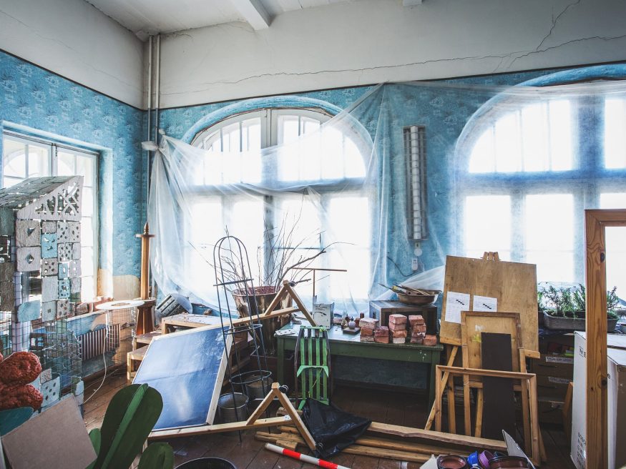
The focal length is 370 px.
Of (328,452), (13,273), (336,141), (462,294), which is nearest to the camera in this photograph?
(13,273)

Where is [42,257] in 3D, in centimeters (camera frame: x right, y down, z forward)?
(-117, 10, 161)

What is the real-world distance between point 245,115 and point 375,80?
1.43 m

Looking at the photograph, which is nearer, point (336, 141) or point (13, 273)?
point (13, 273)

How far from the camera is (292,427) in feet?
8.45

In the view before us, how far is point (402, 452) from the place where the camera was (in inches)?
91.6

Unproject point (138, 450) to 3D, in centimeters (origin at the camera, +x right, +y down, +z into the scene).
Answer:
(-64, 79, 135)

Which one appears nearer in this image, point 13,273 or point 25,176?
point 13,273

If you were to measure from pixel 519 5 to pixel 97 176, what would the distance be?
437 cm

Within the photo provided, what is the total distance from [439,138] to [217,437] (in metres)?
2.99

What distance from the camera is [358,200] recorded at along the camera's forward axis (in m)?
3.36

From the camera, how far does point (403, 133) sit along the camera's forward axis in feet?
11.0

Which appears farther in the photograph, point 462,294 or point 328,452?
point 462,294

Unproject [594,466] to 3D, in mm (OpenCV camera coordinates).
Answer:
(1360, 1122, 1753)

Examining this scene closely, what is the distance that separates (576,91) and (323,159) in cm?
213

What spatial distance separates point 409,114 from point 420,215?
3.09ft

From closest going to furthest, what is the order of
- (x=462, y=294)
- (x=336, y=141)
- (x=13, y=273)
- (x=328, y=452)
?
(x=13, y=273) → (x=328, y=452) → (x=462, y=294) → (x=336, y=141)

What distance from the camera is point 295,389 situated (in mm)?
3044

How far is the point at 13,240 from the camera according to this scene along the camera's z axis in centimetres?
152

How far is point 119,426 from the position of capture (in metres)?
1.44

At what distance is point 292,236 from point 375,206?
2.78 feet

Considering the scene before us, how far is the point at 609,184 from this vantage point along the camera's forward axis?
2.89 meters

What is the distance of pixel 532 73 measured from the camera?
10.2ft
